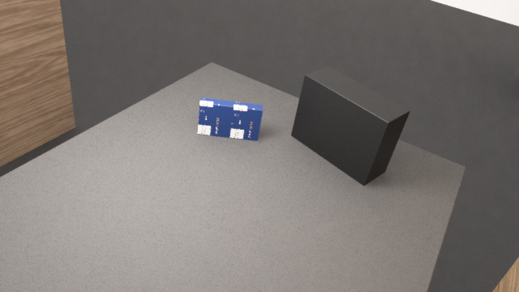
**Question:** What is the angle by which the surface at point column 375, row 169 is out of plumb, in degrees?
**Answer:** About 0 deg.

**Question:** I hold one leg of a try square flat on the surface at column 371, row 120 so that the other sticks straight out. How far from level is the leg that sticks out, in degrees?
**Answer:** About 0 deg.

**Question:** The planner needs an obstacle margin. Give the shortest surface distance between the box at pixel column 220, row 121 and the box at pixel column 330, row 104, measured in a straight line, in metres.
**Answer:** About 0.09 metres.

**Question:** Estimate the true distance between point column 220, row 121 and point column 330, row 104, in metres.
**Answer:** About 0.26 metres.

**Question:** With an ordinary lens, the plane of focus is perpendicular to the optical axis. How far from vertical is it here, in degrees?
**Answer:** About 36 deg.

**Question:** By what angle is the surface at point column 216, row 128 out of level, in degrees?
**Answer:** About 90 deg.

